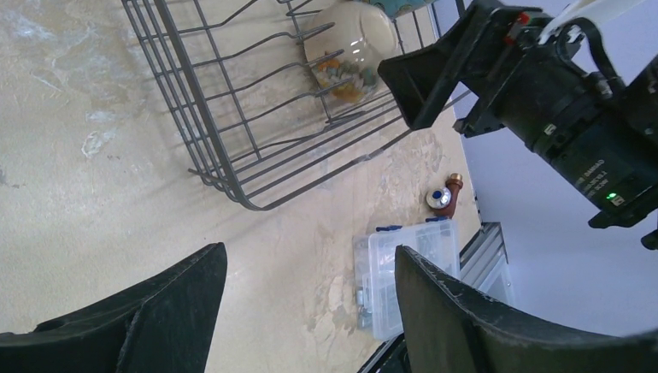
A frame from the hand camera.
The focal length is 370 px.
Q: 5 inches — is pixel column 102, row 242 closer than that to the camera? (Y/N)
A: N
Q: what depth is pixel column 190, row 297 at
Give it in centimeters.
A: It's roughly 10.7 centimeters from the lens.
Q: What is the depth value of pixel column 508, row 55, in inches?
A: Approximately 9.5 inches.
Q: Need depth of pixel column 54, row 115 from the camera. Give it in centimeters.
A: I'd estimate 27.2 centimeters.
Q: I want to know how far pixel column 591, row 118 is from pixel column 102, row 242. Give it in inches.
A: Straight line: 14.1 inches.
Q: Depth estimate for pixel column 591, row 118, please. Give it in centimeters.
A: 22.6 centimeters, roughly.
